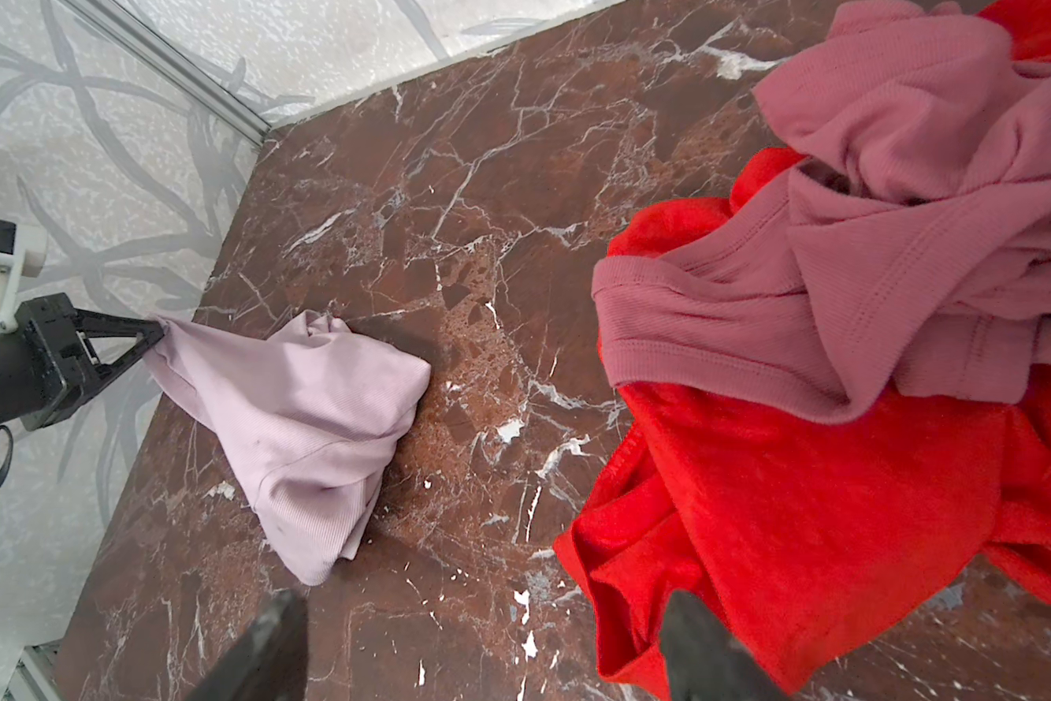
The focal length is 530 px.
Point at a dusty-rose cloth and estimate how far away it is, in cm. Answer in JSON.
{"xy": [1009, 218], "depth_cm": 18.8}
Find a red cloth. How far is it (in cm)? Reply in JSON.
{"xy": [815, 527], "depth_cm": 20.8}
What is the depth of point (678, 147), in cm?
38.5
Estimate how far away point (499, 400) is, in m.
0.393
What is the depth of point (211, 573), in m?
0.508
